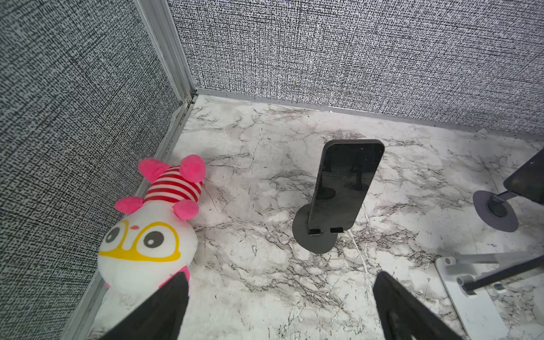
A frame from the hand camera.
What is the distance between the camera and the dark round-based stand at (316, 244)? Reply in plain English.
I'd estimate 33.6 cm.
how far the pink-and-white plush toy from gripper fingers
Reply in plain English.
23.1 cm away.
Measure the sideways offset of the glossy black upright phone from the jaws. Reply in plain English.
About 8.5 cm to the right, I think.
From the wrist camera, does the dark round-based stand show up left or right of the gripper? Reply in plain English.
Right.
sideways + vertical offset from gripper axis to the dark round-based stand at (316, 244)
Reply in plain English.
Move 6.7 cm to the right and 16.6 cm down.
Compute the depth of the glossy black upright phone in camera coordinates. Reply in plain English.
Around 24.2 cm.
